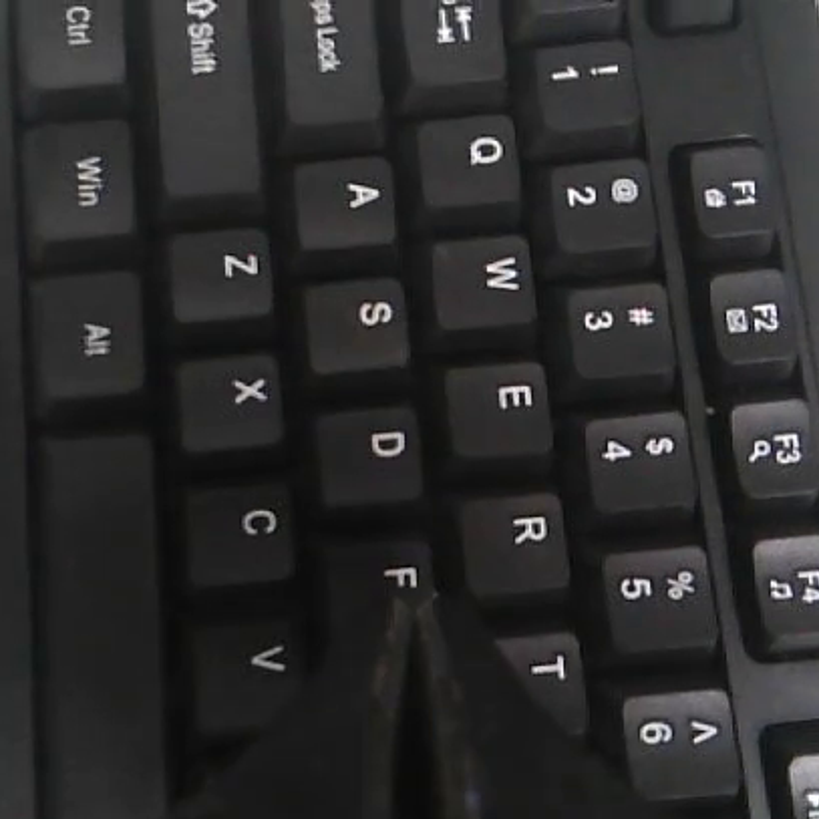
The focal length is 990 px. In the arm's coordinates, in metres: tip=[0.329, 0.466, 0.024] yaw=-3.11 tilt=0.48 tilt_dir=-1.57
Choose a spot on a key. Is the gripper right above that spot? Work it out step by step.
Key: at (81, 192)
Where the gripper would land: (407, 706)
Gap right in the image ≈ -0.049 m
Gap up in the image ≈ 0.072 m
Image right, in the arm's axes = (cos(yaw), sin(yaw)) = (cos(-3.11), sin(-3.11)) = (-1.000, -0.032)
Image up, in the arm's axes = (-sin(yaw), cos(yaw)) = (0.032, -1.000)
Move = gap right × image right + gap up × image up = -0.049 × (-1.000, -0.032) + 0.072 × (0.032, -1.000) = (0.051, -0.070) m
Target = tip + move = (0.329, 0.466) + (0.051, -0.070) = (0.380, 0.396) m
Distance to move = √(0.051² + (-0.070)²) = 0.087 m
Lined up (within 0.02 m)? 0.087 ≥ 0.02, so no
